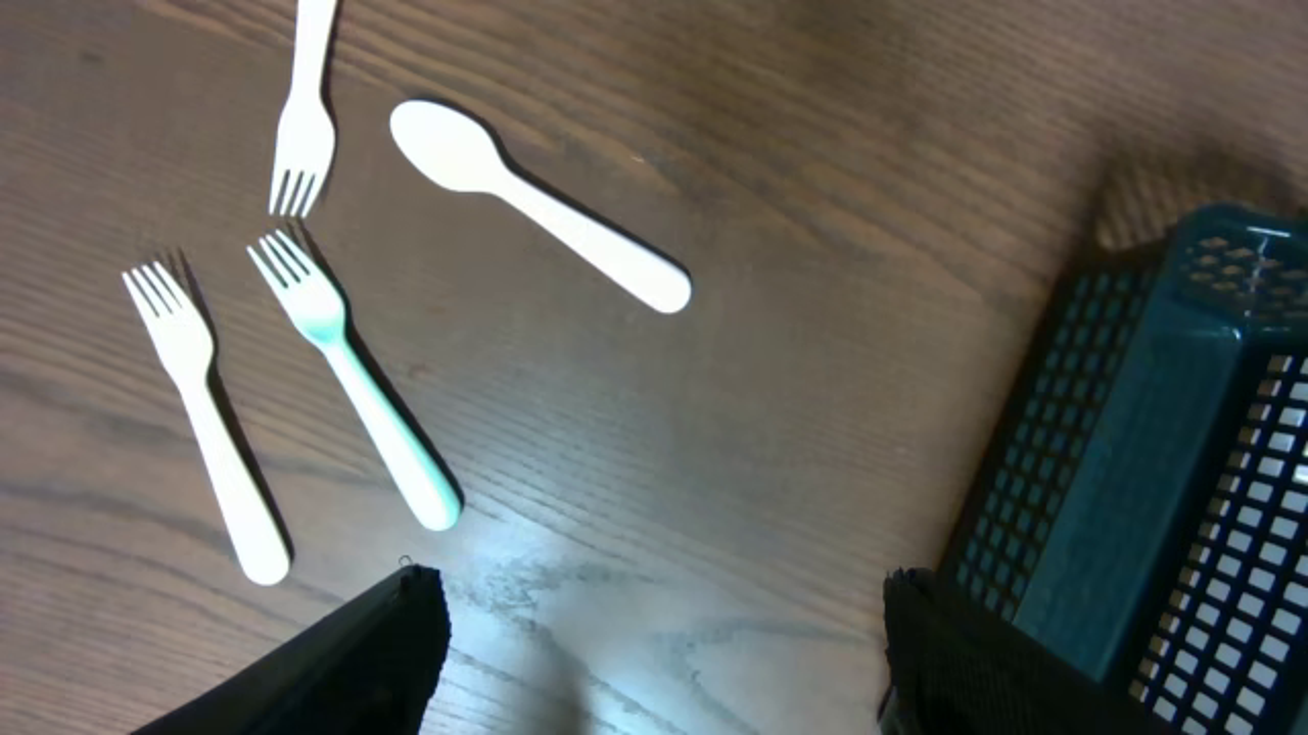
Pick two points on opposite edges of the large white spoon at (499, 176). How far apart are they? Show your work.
Physical size ~ 16.2 cm
Edge pixels: (393, 115), (690, 287)
Apparent size = sqrt((690 - 393)**2 + (287 - 115)**2) = 343 px
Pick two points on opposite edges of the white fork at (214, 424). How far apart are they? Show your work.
Physical size ~ 16.5 cm
Edge pixels: (150, 264), (278, 580)
Apparent size = sqrt((278 - 150)**2 + (580 - 264)**2) = 341 px
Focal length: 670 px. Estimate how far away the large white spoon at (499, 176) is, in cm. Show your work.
Depth = focal length * physical size / apparent size = 670 * 16.2 / 343 = 31.6 cm
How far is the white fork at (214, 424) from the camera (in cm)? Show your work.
Depth = focal length * physical size / apparent size = 670 * 16.5 / 341 = 32.4 cm
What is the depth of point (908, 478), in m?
0.335
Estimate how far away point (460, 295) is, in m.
0.322
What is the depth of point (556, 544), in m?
0.332
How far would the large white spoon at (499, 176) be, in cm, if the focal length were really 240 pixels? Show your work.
Depth = focal length * physical size / apparent size = 240 * 16.2 / 343 = 11.3 cm
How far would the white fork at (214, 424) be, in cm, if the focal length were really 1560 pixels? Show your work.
Depth = focal length * physical size / apparent size = 1560 * 16.5 / 341 = 75.5 cm
